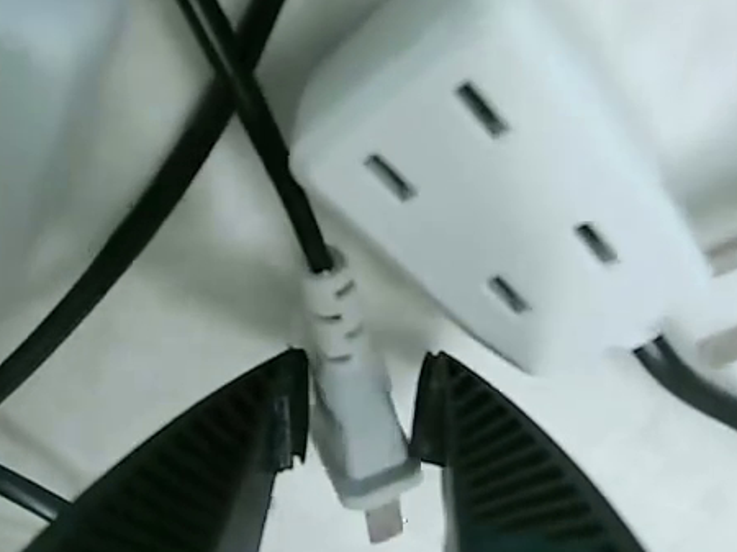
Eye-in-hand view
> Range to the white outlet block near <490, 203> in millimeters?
About 87 mm from the camera.
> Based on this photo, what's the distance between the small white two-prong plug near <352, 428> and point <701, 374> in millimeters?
I get 61 mm.
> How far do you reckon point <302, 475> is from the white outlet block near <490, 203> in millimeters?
Roughly 88 mm in a straight line.
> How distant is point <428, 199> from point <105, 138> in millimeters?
It comes to 51 mm.
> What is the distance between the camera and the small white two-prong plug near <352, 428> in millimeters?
Maybe 122 mm.
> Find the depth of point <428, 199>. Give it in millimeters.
87 mm.
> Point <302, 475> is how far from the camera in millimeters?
It's about 154 mm away.
